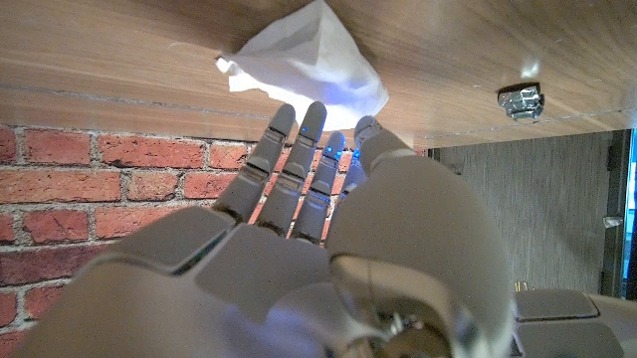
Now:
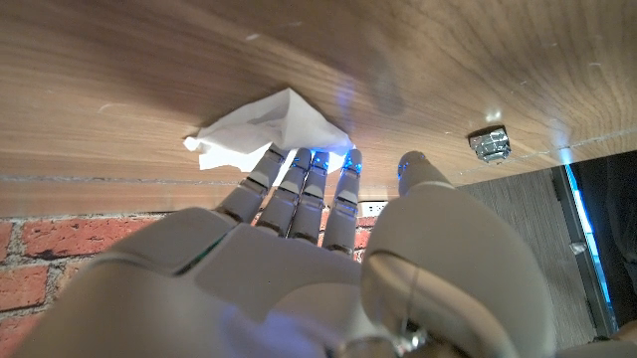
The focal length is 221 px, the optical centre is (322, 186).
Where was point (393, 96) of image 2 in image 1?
[420, 48]
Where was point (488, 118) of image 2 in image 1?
[521, 74]
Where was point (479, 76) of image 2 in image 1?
[507, 33]
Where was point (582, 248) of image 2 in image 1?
[617, 222]
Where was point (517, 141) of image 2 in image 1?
[555, 100]
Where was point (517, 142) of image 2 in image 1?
[555, 101]
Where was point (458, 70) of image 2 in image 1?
[485, 26]
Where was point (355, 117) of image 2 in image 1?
[383, 65]
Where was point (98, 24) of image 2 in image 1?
out of view
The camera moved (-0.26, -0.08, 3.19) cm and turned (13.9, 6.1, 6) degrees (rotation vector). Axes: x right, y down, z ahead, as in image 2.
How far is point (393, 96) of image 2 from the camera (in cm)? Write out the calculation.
In image 1: (420, 48)
Lens distortion: small, but non-square pixels can throw off triangulation
Depth ≈ 12.9 cm
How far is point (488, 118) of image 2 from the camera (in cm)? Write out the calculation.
In image 1: (521, 74)
Lens distortion: small, but non-square pixels can throw off triangulation
Depth ≈ 18.1 cm
